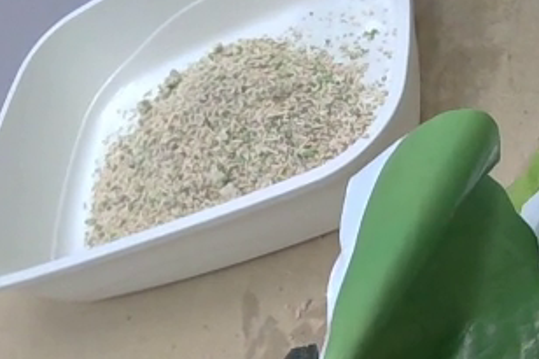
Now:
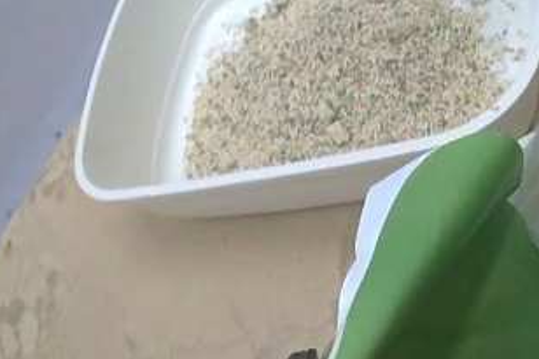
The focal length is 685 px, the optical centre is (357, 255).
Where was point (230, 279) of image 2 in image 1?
[134, 357]
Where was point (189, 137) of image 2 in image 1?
[89, 222]
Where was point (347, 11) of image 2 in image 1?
[231, 78]
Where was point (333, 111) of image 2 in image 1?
[225, 173]
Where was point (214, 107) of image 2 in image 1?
[112, 190]
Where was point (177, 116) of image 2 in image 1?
[76, 203]
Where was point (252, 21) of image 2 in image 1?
[146, 104]
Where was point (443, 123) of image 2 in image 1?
hidden
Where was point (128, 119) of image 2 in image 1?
[22, 210]
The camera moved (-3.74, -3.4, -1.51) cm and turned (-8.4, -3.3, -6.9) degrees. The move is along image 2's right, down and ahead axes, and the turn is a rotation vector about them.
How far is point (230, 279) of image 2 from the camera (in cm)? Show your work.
Same point in image 1: (134, 357)
Lens distortion: small
Corrected for the turn = (134, 357) rotated by (8.4, 3.3, 6.9) degrees = (174, 231)
Shift in x = 174 − 230 = -56 px
Pixels from centre = 174 − 357 = -183 px
Depth = (focal length × move right − pixels from centre × move ahead) ÷ shift = (685 × (-3.74) − (-183) × (-1.51)) ÷ (-56) = (-2561.9 − 276.33) ÷ (-56) = -2838.23 ÷ (-56) = 50.7 cm
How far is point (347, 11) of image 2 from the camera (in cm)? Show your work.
Same point in image 1: (231, 78)
Lens distortion: small
Corrected for the turn = (231, 78) rotated by (8.4, 3.3, 6.9) degrees = (295, -44)
Shift in y = -44 − 11 = -55 px
Pixels from centre = -44 − 255 = -299 px
Depth = (focal length × move down − pixels from centre × move ahead) ÷ shift = (685 × (-3.4) − (-299) × (-1.51)) ÷ (-55) = (-2329 − 451.49) ÷ (-55) = -2780.49 ÷ (-55) = 50.6 cm
